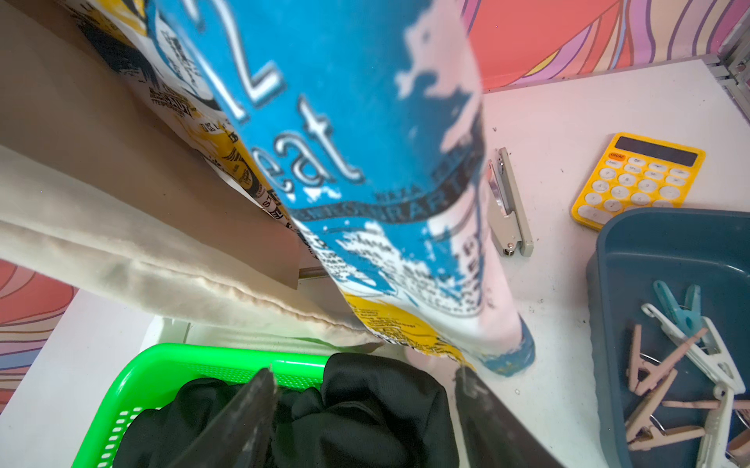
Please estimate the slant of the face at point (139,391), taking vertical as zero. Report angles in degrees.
23
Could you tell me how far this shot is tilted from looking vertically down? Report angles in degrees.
34
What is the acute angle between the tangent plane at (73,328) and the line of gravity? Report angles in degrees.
90
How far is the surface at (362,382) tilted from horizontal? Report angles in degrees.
31
